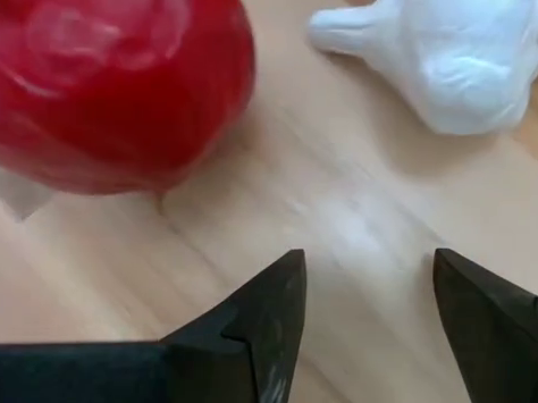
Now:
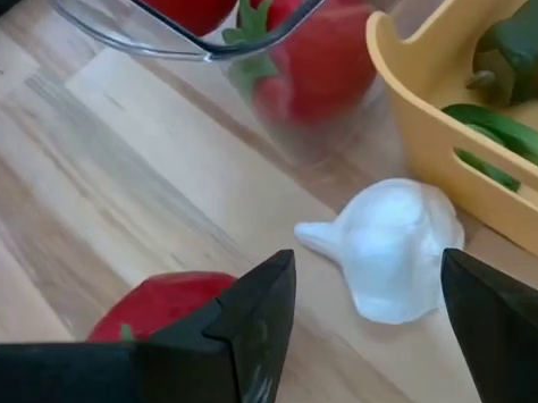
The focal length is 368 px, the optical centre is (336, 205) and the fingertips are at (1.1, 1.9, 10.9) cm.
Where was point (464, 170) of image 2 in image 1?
out of view
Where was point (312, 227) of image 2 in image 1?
[338, 14]
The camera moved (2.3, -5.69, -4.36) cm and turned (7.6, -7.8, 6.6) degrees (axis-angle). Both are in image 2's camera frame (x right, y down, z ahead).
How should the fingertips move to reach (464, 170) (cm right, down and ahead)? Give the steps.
Match in image 1: out of view, so can't triangulate
Depth by eye ~ 12.6 cm
Right of the camera = (x - centre x) * depth / focal length = (464 - 336) * 12.6 / 368 = 4.4 cm
Down from the camera = (y - centre y) * depth / focal length = (170 - 205) * 12.6 / 368 = -1.2 cm
From the fingertips = (right, down, depth) - fingertips = (4.4, -1.2, 12.6) - (1.1, 1.9, 10.9) = (3.3, -3.1, 1.7) cm
Between the fingers? no
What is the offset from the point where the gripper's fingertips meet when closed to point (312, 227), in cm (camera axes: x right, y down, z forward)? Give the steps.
Match in image 1: (338, 14)
Lens distortion: small
Without the rotation = (338, 14) rotated by (-7.6, 7.8, -6.6) degrees = (369, 69)
Parallax in y = 69 - 227 = -158 px
Pixels from centre = 69 - 205 = -136 px
Depth = (focal length * move down - pixels from centre * move ahead) / parallax = (368 * (-5.69) - (-136) * (-4.36)) / (-158) = (-2093.92 - 592.96) / (-158) = -2686.88 / (-158) = 17.0 cm
Right of the camera = (x - centre x) * depth / focal length = (312 - 336) * 17.0 / 368 = -1.1 cm
Down from the camera = (y - centre y) * depth / focal length = (227 - 205) * 17.0 / 368 = 1.0 cm
From the fingertips = (right, down, depth) - fingertips = (-1.1, 1.0, 17.0) - (1.1, 1.9, 10.9) = (-2.2, -0.9, 6.1) cm
Between the fingers? no
